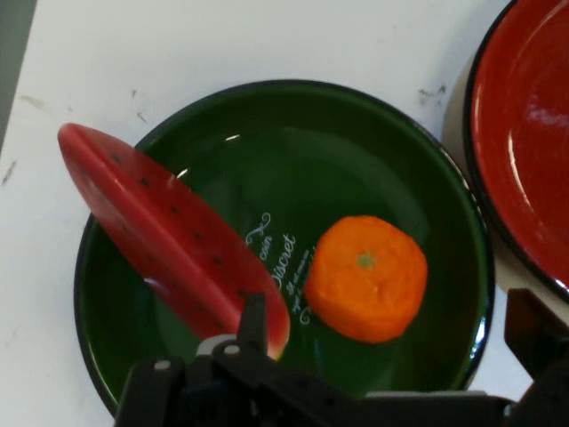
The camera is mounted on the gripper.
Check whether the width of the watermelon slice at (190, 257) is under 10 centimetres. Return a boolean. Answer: True
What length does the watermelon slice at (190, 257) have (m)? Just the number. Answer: 0.149
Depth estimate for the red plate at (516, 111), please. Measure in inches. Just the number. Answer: 12.2
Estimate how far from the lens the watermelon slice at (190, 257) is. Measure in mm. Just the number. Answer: 242
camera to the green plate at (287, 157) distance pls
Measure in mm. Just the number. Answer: 329
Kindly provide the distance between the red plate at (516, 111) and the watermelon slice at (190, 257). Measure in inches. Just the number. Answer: 8.0
